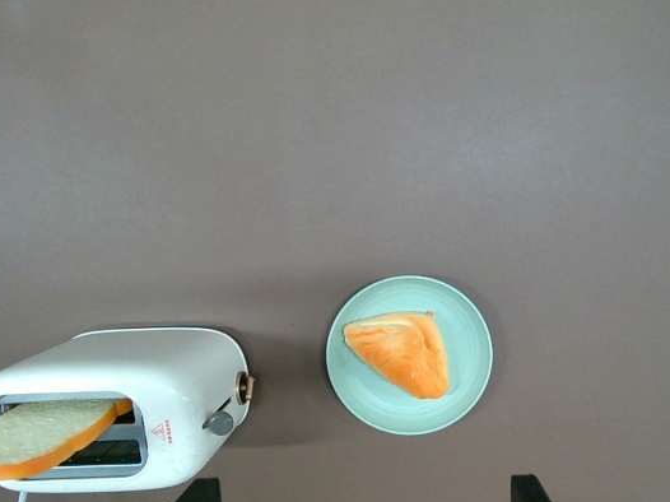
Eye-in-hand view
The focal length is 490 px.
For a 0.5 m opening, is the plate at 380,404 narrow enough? Yep.
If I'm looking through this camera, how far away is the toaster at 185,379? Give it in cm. 47.3 cm.
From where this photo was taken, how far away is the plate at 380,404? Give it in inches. 24.3 in.
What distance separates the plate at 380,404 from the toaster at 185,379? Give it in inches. 9.4 in.
